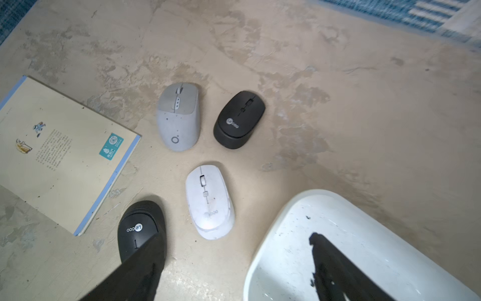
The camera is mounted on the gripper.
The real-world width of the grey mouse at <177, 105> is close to 2.5 in.
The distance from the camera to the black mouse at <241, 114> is 10.6 in.
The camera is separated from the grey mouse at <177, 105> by 10.3 in.
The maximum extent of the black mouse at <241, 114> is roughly 3.9 in.
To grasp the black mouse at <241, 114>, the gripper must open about 2.3 in.
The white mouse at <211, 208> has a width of 2.3 in.
